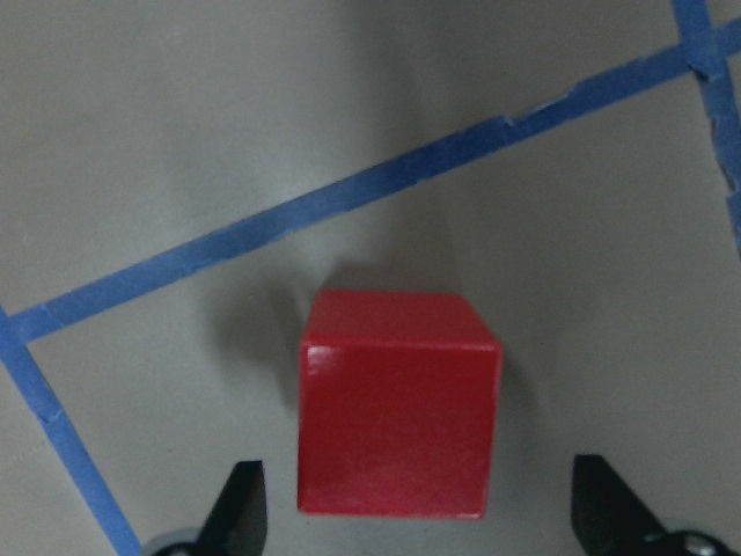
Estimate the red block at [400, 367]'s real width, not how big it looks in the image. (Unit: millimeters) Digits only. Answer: 44
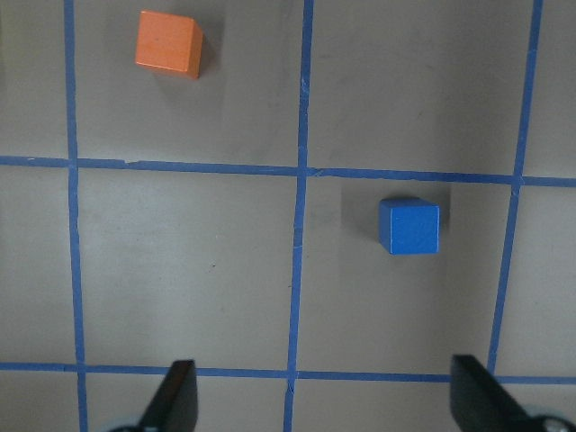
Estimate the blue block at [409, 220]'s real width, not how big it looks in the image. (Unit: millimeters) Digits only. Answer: 60
